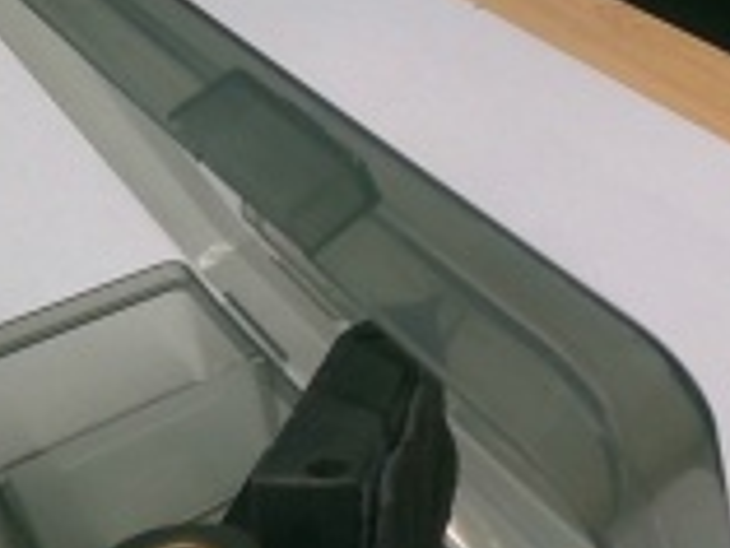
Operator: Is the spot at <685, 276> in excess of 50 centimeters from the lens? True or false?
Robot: false
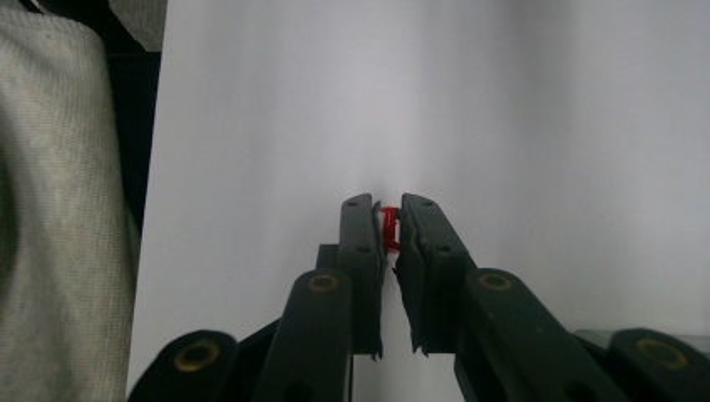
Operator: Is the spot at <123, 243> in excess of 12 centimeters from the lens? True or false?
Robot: true
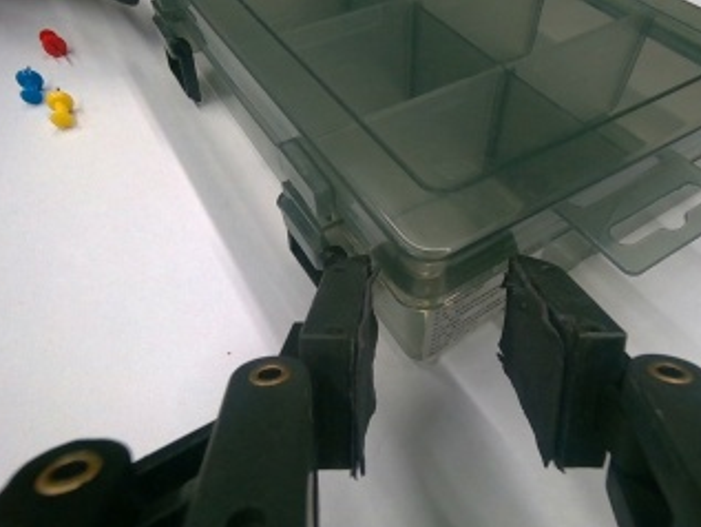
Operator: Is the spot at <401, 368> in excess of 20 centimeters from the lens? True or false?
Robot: false
